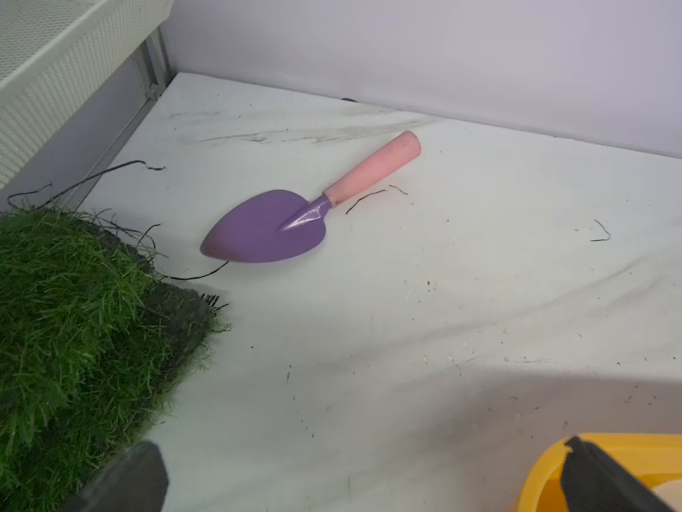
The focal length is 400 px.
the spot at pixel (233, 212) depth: 34 cm
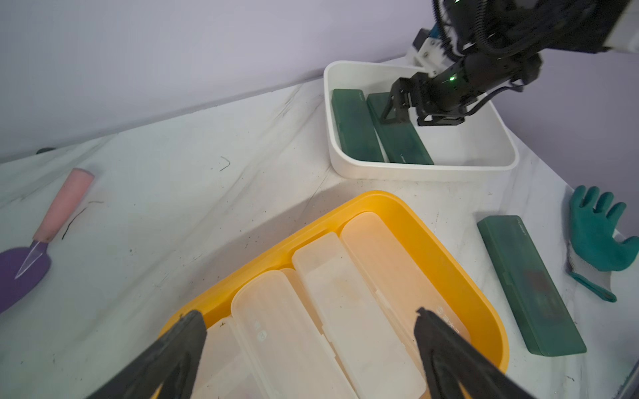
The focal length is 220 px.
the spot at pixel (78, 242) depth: 32 cm
